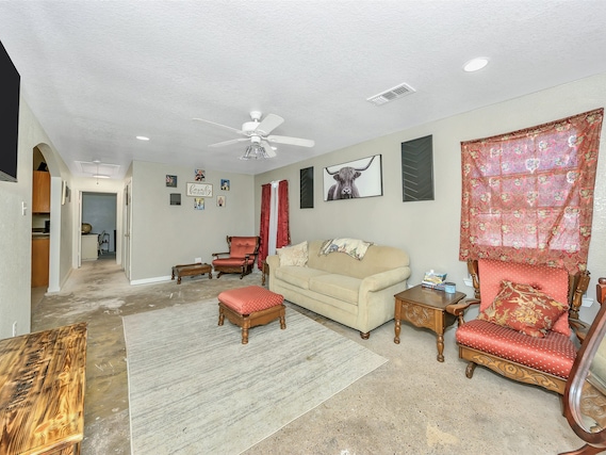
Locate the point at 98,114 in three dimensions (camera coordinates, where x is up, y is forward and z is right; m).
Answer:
(1.27, 2.96, -2.29)

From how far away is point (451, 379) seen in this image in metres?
1.97

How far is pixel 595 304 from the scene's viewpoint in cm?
200

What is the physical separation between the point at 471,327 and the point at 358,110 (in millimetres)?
2375

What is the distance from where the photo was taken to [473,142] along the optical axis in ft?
8.66

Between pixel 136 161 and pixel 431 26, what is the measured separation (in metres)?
5.39

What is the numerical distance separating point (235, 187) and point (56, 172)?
3124 mm

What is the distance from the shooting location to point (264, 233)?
5998 mm

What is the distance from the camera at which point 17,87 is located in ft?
5.97

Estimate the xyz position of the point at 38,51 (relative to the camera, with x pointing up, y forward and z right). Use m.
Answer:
(1.23, 1.87, -1.84)

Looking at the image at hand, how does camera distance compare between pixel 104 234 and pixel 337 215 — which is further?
pixel 104 234

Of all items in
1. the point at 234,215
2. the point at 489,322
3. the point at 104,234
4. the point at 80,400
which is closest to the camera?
the point at 80,400

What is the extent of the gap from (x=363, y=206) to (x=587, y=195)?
239 centimetres

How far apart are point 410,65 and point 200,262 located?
5.46 metres

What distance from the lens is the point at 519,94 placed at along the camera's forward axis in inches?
90.4

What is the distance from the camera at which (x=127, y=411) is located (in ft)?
5.81

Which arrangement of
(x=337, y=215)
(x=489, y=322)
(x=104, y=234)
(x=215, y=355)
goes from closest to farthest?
(x=489, y=322) < (x=215, y=355) < (x=337, y=215) < (x=104, y=234)

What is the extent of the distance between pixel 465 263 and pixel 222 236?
5.13 meters

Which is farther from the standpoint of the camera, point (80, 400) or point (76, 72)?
point (76, 72)

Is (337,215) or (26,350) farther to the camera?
(337,215)

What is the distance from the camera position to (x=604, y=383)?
1155 mm

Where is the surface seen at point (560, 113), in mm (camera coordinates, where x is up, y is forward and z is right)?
(1020, 2114, 2313)

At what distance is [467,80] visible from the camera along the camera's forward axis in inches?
82.5
